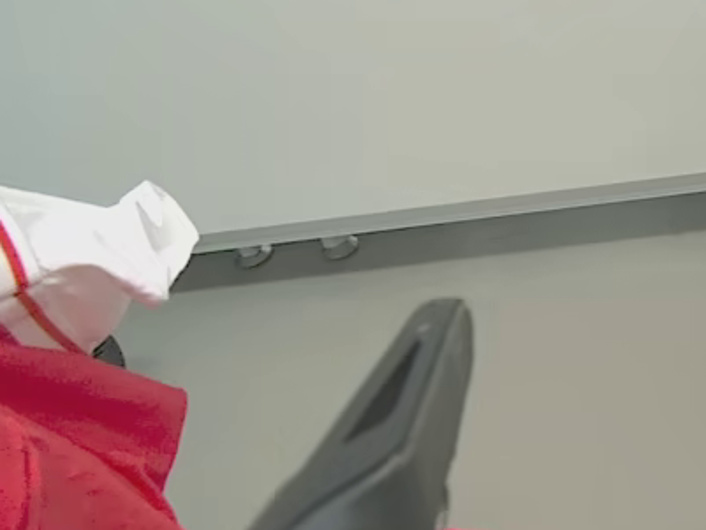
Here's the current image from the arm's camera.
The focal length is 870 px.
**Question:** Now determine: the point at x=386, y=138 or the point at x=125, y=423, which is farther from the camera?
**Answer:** I think the point at x=386, y=138.

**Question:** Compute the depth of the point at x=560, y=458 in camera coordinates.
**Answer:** Looks like 64.8 centimeters.

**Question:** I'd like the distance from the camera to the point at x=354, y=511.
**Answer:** Approximately 8.2 centimeters.

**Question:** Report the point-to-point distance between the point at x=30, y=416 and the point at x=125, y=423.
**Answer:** Estimated: 2.8 centimeters.

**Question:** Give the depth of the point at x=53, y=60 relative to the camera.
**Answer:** Depth: 83.4 centimeters.

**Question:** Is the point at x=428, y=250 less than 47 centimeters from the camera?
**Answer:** No

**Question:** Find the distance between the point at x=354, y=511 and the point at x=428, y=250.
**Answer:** The distance is about 84.9 centimeters.

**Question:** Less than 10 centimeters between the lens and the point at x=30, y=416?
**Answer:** No

